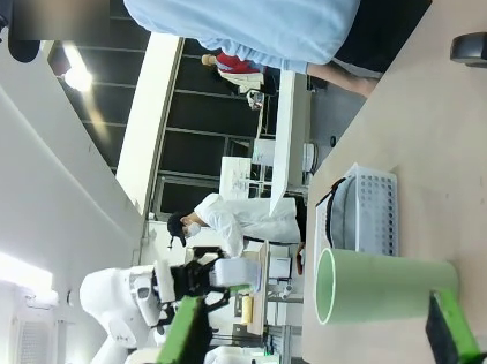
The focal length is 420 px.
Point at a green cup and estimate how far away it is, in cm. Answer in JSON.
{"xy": [360, 287], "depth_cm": 42.5}
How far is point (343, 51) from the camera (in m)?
0.862
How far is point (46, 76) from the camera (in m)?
2.672
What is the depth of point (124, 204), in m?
4.840
